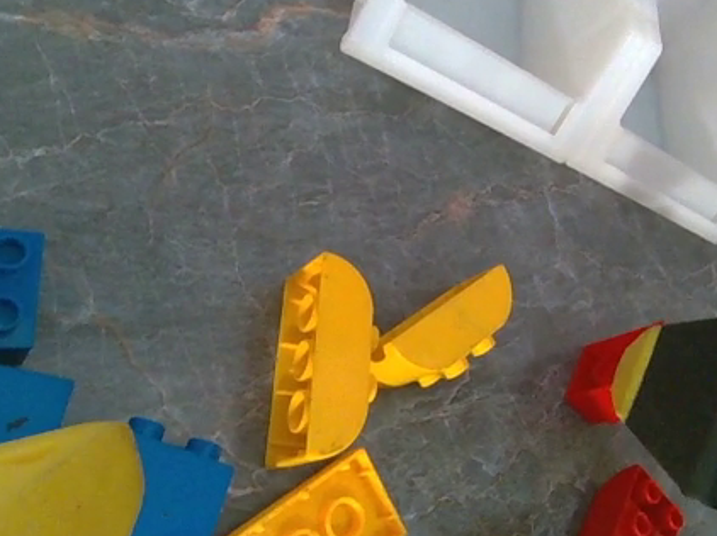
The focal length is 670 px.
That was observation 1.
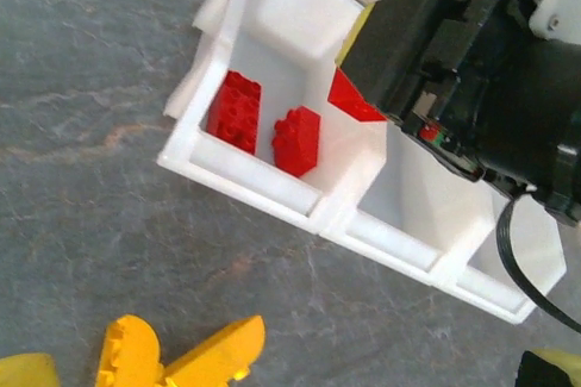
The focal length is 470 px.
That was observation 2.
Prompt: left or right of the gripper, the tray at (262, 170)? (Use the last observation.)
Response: left

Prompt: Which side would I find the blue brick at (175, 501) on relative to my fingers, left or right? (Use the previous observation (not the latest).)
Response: I'm going with left.

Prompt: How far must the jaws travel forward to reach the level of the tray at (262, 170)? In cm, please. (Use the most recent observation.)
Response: I'd say 20.2 centimeters.

